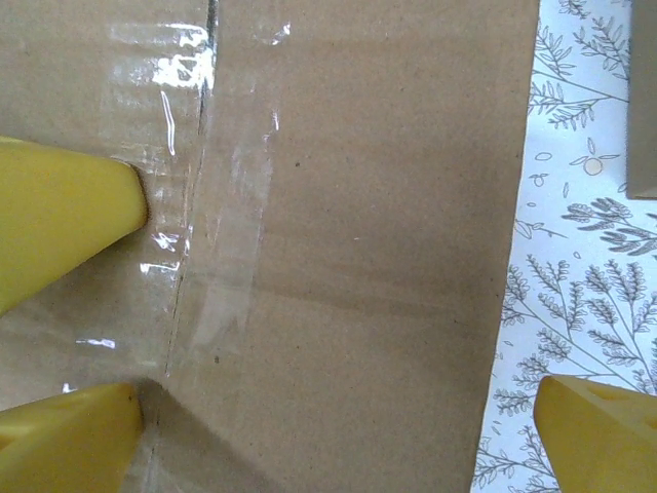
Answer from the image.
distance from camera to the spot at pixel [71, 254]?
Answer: 8.6 centimetres
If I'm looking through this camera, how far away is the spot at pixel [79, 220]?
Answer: 8.7 centimetres
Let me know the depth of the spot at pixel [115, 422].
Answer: 8.5 centimetres
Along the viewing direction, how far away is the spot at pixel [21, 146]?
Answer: 7.9 centimetres
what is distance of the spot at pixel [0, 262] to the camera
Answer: 7.3 centimetres
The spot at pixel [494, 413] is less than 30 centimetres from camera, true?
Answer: Yep
